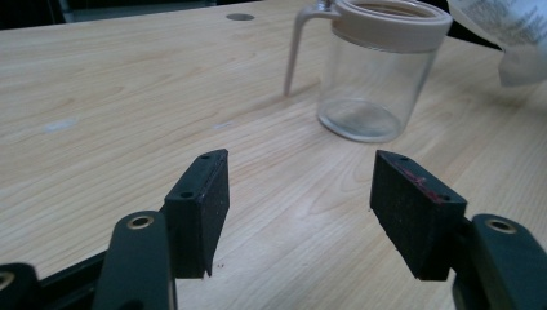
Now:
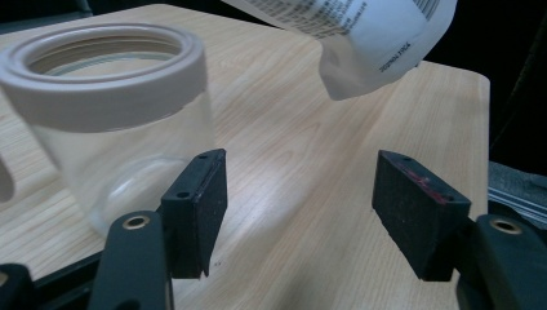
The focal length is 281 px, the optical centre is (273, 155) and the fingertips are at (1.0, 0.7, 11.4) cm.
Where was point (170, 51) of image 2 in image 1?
[418, 15]
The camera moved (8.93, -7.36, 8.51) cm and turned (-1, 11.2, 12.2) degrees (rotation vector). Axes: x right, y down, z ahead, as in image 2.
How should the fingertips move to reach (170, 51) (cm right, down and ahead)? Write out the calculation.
Same point in image 1: (418, 15)
Lens distortion: small
Without the rotation = (418, 15) rotated by (1, -11.2, -12.2) degrees = (325, -2)
Shift in x = 325 − 170 = 155 px
Pixels from centre = 325 − 273 = 52 px
Depth = (focal length × move right − pixels from centre × move ahead) ÷ shift = (281 × 8.93 − 52 × 8.51) ÷ 155 = (2509.33 − 442.52) ÷ 155 = 2066.81 ÷ 155 = 13.3 cm
Right of the camera = (x − centre x) × depth ÷ focal length = (170 − 273) × 13.3 ÷ 281 = -4.9 cm
Down from the camera = (y − centre y) × depth ÷ focal length = (51 − 155) × 13.3 ÷ 281 = -4.9 cm
From the fingertips = (right, down, depth) − fingertips = (-4.9, -4.9, 13.3) − (1.0, 0.7, 11.4) = (-5.9, -5.6, 1.9) cm
If I closed now, would that point be between the fingertips? no
